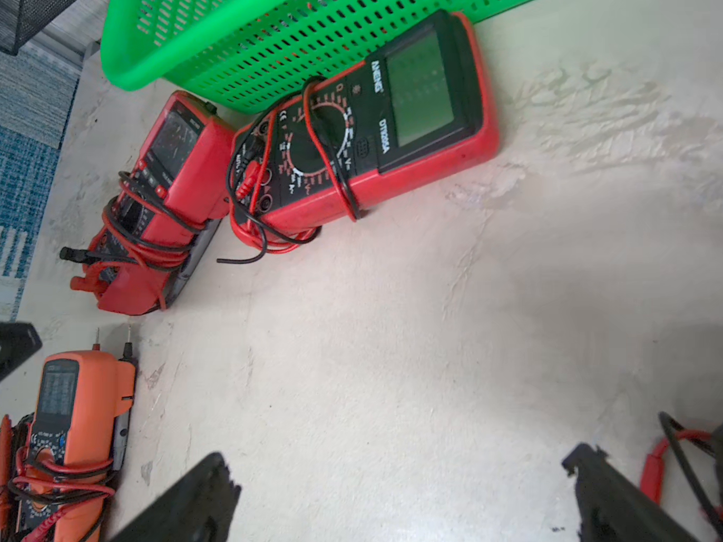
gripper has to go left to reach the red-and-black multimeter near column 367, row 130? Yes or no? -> Yes
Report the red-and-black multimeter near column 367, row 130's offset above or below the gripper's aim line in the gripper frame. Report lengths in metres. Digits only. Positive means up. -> 0.064
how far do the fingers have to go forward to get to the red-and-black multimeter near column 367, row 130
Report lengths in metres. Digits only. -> 0.164
